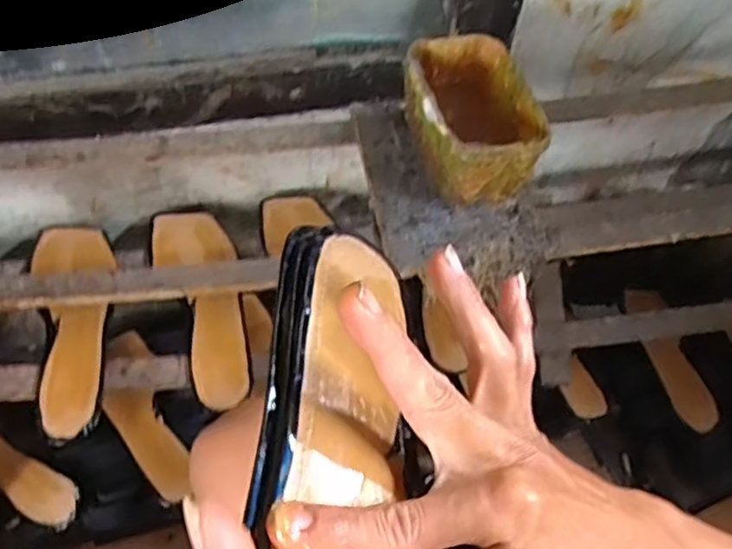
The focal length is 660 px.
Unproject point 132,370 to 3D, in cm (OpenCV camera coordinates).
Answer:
(-23.8, 9.8, 67.2)

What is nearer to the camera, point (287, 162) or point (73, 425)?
point (73, 425)

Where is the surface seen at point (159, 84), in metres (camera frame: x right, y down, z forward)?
(-0.205, -0.188, 0.652)

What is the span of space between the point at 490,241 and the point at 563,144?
44.0cm

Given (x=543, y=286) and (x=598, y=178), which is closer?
(x=543, y=286)

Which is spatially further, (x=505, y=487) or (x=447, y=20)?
(x=447, y=20)

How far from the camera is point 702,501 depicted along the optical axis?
2.963 ft

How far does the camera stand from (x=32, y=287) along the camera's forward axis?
501 mm

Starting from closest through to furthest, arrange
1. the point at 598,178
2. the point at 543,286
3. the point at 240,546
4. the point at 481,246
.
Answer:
the point at 240,546 → the point at 481,246 → the point at 543,286 → the point at 598,178

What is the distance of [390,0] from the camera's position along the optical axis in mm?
686

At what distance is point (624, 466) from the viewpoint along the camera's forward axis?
0.98 metres

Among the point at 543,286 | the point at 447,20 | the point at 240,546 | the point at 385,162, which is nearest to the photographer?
the point at 240,546

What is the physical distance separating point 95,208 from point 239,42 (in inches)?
10.15

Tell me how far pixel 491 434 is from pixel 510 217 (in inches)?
13.60

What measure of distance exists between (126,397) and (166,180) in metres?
0.28

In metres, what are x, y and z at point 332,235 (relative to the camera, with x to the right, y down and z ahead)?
(-0.016, -0.019, 0.321)

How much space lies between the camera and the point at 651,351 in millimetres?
891

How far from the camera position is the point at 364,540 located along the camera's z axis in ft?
0.74

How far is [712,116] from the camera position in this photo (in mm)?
931

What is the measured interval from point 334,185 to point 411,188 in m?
0.26

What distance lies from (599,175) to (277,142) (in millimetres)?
567

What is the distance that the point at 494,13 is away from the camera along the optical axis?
688 mm

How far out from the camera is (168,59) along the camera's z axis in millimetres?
660
